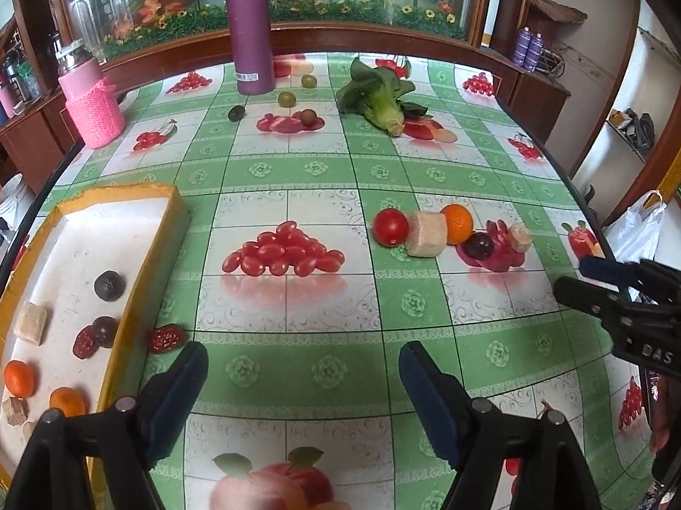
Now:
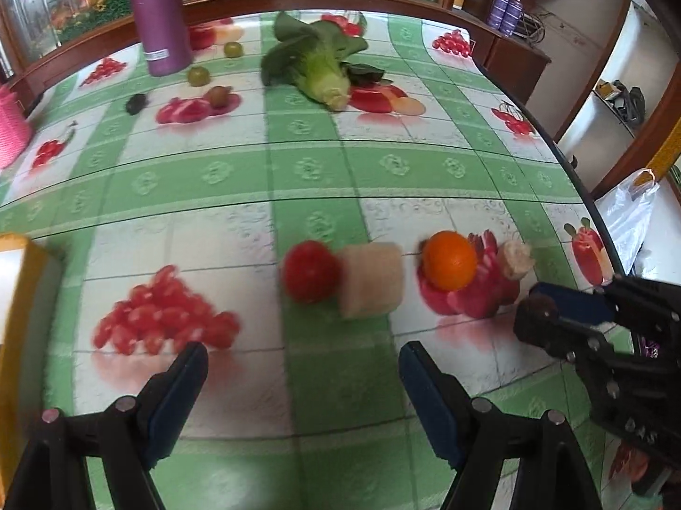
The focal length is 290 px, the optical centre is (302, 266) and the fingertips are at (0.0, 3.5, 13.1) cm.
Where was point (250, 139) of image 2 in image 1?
[336, 150]
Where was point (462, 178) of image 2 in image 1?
[482, 186]
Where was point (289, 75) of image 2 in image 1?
[359, 107]
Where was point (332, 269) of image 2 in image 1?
[405, 224]
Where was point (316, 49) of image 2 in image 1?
[381, 89]
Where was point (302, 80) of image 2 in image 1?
[369, 112]
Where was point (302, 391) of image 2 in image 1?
[385, 301]
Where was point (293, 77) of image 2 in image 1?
[362, 109]
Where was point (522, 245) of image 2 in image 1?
[524, 228]
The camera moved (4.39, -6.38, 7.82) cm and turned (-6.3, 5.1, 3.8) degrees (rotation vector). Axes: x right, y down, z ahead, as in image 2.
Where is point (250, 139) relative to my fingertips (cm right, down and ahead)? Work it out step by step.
Same point in image 1: (336, 150)
Lens distortion: too large to triangulate
Depth ~ 21.3 cm
Right of the camera ~ -4.1 cm
Down from the camera ~ -10.1 cm
Offset = (right, down, depth) - fingertips = (-4.1, -10.1, 21.3) - (0.0, 3.5, 13.1) = (-4.1, -13.6, 8.2) cm
Between the fingers? no
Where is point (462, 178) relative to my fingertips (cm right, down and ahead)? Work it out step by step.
Same point in image 1: (482, 186)
Lens distortion: too large to triangulate
Depth ~ 20.6 cm
Right of the camera ~ 13.3 cm
Down from the camera ~ -7.3 cm
Offset = (right, down, depth) - fingertips = (13.3, -7.3, 20.6) - (0.0, 3.5, 13.1) = (13.3, -10.8, 7.5) cm
Between the fingers? no
